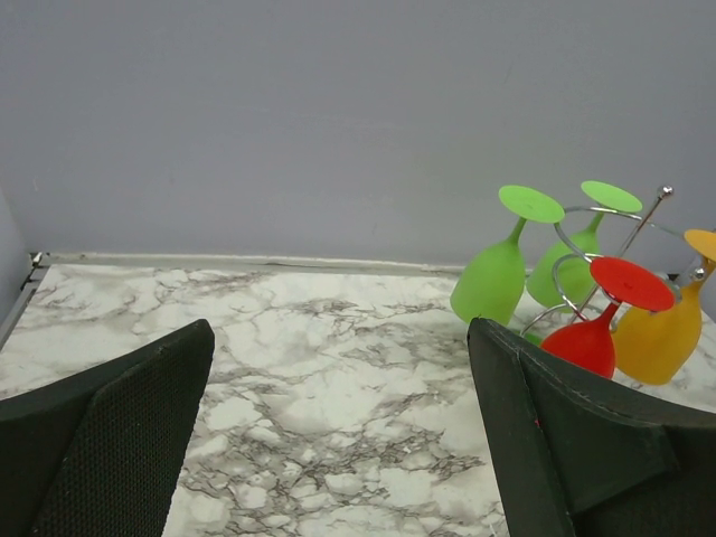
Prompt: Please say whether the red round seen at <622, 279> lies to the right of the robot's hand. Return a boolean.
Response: true

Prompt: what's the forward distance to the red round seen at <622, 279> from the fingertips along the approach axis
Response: 17.3cm

